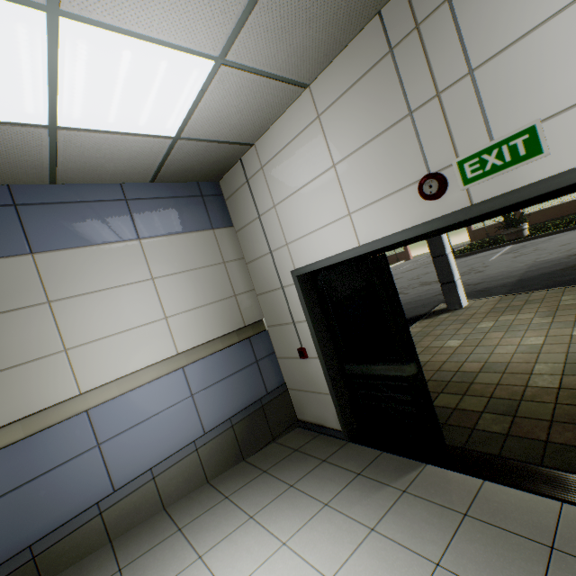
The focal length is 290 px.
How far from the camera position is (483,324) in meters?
6.06

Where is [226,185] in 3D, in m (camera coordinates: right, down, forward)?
(-0.90, -1.50, 4.22)

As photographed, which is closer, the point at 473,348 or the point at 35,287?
the point at 35,287

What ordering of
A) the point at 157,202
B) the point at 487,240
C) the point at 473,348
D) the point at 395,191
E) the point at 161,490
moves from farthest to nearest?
the point at 487,240 → the point at 473,348 → the point at 157,202 → the point at 161,490 → the point at 395,191

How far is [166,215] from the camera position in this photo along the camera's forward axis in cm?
373

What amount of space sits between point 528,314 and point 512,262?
776cm

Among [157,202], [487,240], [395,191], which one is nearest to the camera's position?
[395,191]

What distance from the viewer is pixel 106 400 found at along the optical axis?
2.94m

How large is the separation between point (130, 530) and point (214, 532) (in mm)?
981

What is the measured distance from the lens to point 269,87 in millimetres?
2621

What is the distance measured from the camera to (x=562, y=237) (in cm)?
1430

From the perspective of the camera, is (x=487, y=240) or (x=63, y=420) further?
(x=487, y=240)

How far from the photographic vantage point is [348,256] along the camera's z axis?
115 inches

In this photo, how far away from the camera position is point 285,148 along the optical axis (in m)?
3.22

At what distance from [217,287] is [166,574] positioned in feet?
9.34

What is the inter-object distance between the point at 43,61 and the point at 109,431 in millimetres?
3106

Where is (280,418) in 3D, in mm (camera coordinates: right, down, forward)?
(-112, 1915, 4211)

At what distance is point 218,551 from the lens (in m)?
2.38

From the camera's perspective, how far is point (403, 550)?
2.02m

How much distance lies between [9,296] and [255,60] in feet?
9.87

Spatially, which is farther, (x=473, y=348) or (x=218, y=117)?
(x=473, y=348)

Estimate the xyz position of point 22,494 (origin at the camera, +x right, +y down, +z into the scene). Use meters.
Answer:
(-2.30, 1.79, 2.49)

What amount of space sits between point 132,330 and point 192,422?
1.30 m
